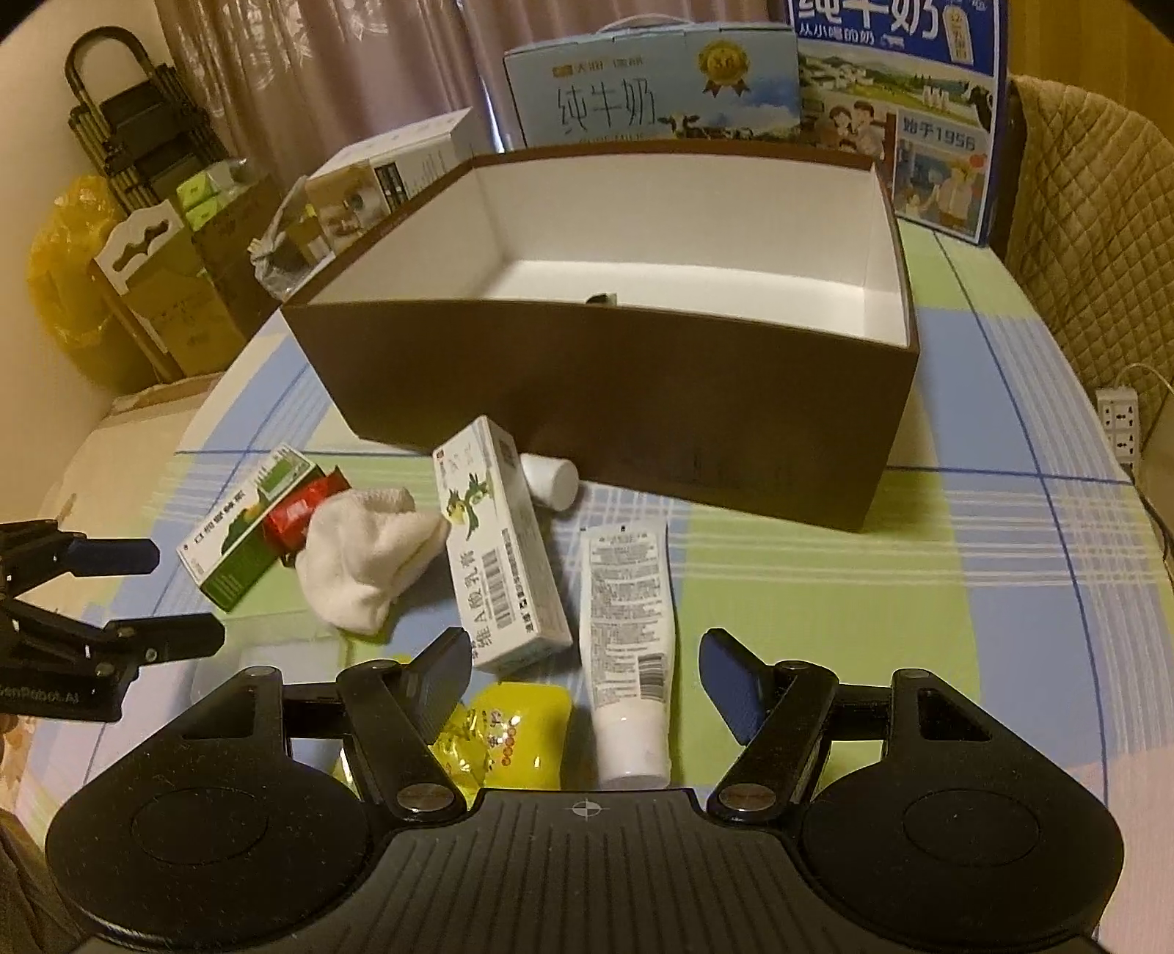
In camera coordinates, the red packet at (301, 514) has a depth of 29.1 cm.
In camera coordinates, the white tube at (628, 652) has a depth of 22.7 cm.
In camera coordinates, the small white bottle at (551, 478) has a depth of 28.3 cm.
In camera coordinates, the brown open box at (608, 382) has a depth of 24.0 cm.
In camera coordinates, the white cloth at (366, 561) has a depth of 24.8 cm.
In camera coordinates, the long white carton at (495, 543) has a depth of 24.6 cm.
